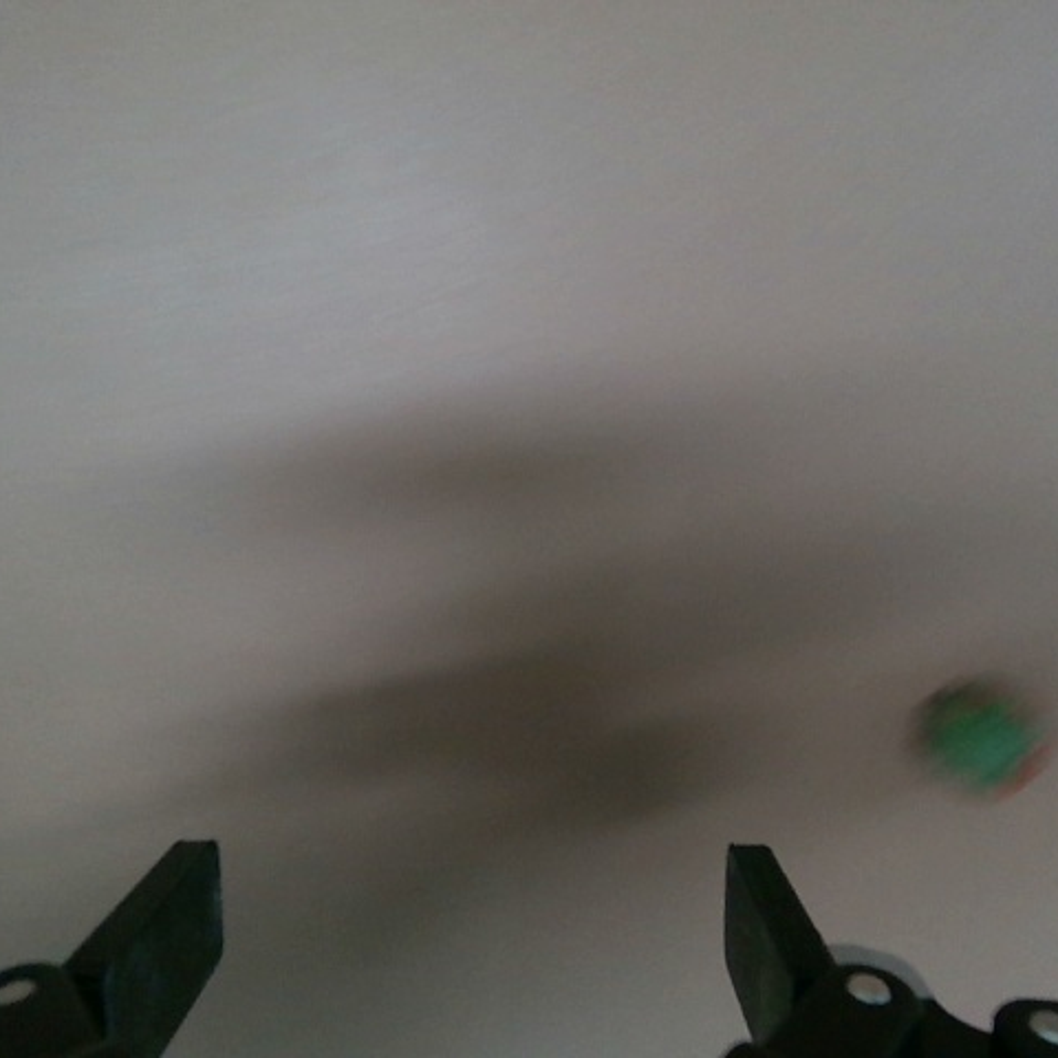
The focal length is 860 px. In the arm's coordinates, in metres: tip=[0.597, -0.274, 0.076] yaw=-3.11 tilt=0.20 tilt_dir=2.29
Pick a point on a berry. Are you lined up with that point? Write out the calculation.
Berry: at (979, 737)
Going straight down, the gripper lands at: (456, 691)
Gap right in the picture ~ 0.153 m
Gap up in the picture ~ -0.022 m
Picture right, in the arm's axes = (cos(yaw), sin(yaw)) = (cos(-3.11), sin(-3.11)) = (-1.000, -0.032)
Picture up, in the arm's axes = (-sin(yaw), cos(yaw)) = (0.032, -1.000)
Move = gap right * picture right + gap up * picture up = 0.153 * (-1.000, -0.032) + (-0.022) * (0.032, -1.000) = (-0.154, 0.017) m
Target = tip + move = (0.597, -0.274) + (-0.154, 0.017) = (0.443, -0.257) m
Length of the move = sqrt((-0.154)**2 + 0.017**2) = 0.155 m
Lined up (within 0.02 m)? 0.155 >= 0.02, so no
